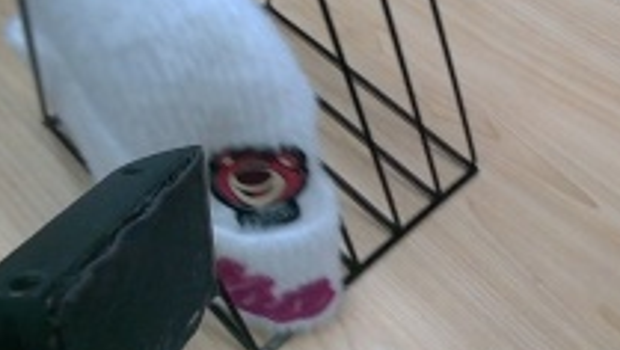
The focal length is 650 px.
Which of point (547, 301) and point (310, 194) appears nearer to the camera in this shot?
point (310, 194)

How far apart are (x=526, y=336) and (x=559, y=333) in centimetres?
1.7

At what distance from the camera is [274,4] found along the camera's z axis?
0.452m

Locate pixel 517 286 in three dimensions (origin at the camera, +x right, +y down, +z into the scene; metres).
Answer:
(0.107, 0.058, 0.323)

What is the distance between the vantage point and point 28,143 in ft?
1.277

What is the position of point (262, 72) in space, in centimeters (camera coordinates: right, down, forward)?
(-1.5, -3.4, 21.7)

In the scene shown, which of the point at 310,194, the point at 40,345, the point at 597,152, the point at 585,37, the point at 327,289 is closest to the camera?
the point at 40,345

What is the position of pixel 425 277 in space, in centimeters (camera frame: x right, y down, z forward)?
(6.0, 5.2, 32.9)

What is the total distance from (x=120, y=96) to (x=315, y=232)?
0.100 metres

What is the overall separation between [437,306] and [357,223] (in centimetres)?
6.2

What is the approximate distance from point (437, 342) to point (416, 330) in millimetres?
12

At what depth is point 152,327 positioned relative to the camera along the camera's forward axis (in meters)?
0.080

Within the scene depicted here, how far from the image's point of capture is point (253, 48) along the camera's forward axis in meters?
0.213

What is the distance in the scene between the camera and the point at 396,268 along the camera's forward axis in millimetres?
333

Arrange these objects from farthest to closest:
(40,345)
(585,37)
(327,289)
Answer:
(585,37)
(327,289)
(40,345)

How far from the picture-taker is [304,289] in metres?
0.287

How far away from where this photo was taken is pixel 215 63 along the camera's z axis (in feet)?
0.677

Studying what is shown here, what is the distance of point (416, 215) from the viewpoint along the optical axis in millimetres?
347

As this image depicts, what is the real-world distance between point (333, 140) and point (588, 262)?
15.9 cm

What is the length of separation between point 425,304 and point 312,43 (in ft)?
0.630

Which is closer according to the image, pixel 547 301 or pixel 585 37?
pixel 547 301

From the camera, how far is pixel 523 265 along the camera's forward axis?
13.00 inches

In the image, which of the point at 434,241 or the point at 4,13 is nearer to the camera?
the point at 434,241
